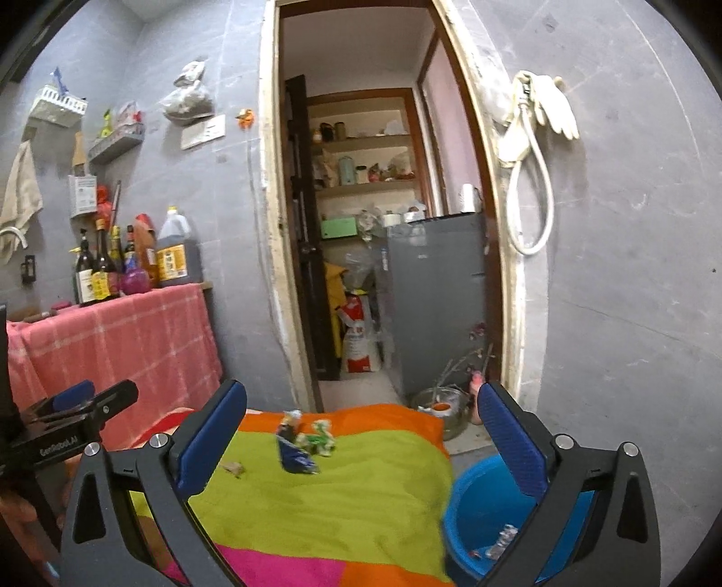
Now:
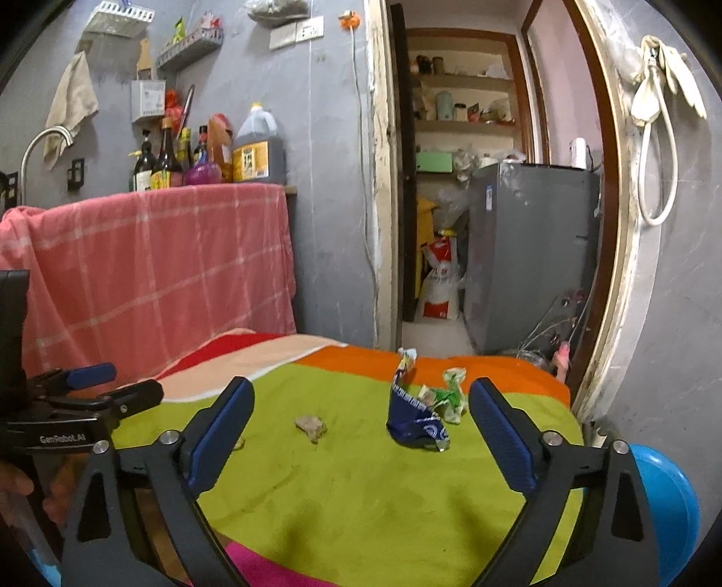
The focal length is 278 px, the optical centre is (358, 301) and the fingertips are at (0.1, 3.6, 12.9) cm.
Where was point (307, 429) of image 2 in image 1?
[232, 469]
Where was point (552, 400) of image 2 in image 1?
[404, 432]
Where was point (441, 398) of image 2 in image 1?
[312, 441]
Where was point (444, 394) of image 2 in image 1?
[313, 437]
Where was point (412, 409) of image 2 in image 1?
[291, 449]
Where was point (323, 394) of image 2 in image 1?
[241, 447]
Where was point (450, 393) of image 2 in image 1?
[318, 436]
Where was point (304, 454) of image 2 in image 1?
[231, 484]
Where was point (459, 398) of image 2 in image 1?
[327, 439]
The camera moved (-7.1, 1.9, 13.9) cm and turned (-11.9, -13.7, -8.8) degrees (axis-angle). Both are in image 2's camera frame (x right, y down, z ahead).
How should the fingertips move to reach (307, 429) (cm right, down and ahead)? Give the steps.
In image 1: (232, 469)
Lens distortion: too large to triangulate
Depth by eye ≈ 22.9 cm
Right of the camera ≈ -4.5 cm
Down from the camera ≈ 11.6 cm
Offset = (right, down, depth) - fingertips = (-4.5, 11.6, 22.9) - (0.1, 3.6, 12.9) = (-4.6, 8.0, 10.0) cm
Between the fingers? no
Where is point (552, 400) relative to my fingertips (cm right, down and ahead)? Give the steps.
In image 1: (404, 432)
Lens distortion: too large to triangulate
Depth by eye ≈ 21.9 cm
Right of the camera ≈ 19.8 cm
Down from the camera ≈ 10.1 cm
Offset = (right, down, depth) - fingertips = (19.8, 10.1, 21.9) - (0.1, 3.6, 12.9) = (19.7, 6.5, 9.0) cm
Between the fingers? no
